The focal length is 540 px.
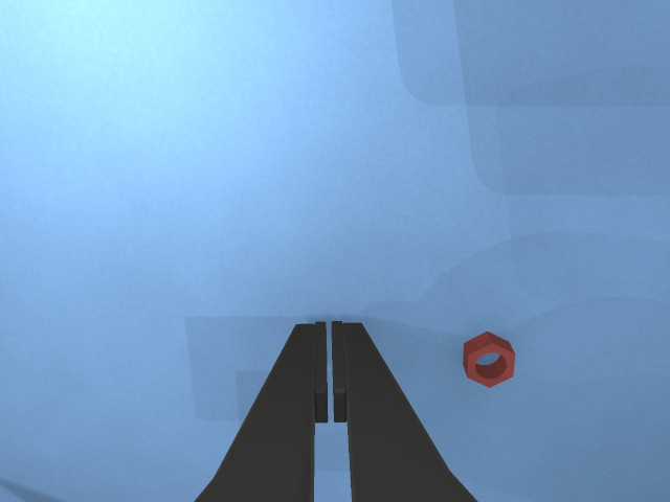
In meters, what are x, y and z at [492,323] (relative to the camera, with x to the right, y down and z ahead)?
(0.033, 0.015, 0.114)

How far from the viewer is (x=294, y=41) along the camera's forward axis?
9.4cm

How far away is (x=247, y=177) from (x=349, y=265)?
27mm

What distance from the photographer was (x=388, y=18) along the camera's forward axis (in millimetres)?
92

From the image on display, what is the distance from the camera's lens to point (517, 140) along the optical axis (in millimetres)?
99

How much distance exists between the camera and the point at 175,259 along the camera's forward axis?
0.361 ft

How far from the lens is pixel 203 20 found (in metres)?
0.093

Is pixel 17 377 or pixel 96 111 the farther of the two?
pixel 17 377

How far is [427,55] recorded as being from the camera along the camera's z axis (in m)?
0.094

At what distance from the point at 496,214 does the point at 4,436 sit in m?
0.125

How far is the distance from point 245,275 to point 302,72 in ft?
0.138

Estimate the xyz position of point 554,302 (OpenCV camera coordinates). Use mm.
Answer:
(46, 11, 112)

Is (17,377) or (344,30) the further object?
(17,377)

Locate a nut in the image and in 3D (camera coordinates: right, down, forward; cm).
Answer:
[492, 369], at (3.4, 2.6, 11.6)

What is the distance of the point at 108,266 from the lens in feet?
0.365

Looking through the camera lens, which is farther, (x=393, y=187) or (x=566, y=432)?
(x=566, y=432)

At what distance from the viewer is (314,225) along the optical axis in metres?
0.107

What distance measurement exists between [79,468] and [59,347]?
0.114ft
